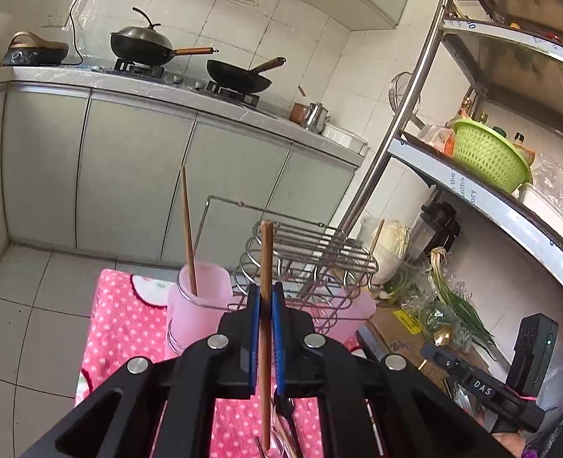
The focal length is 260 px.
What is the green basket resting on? a metal shelf
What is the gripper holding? a wooden chopstick
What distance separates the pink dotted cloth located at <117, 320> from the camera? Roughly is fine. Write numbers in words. thirty-two centimetres
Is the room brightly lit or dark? brightly lit
